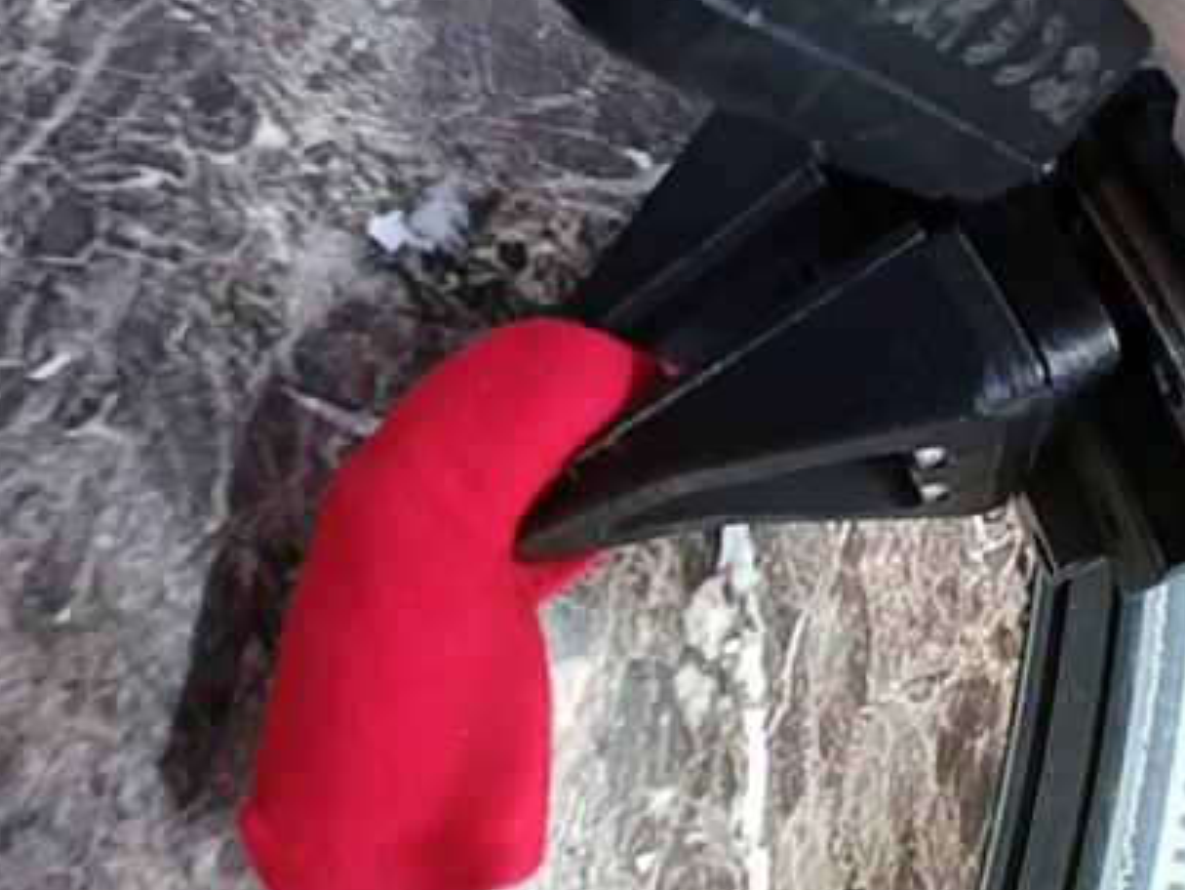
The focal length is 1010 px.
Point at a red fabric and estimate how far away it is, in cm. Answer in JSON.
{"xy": [405, 745], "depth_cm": 11.8}
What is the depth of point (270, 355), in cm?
14.6
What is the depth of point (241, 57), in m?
0.15
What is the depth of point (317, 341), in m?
0.15
